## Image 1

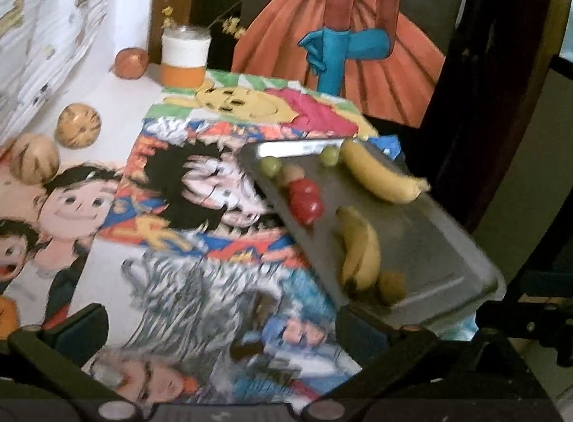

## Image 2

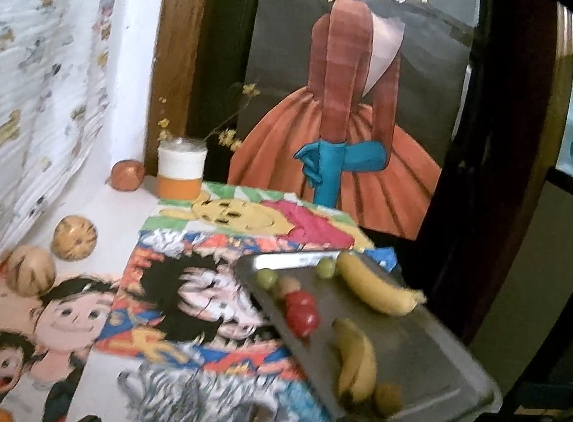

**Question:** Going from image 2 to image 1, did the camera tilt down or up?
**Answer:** down

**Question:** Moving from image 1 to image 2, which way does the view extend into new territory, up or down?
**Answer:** up

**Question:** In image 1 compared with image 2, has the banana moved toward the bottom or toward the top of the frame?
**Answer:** toward the top

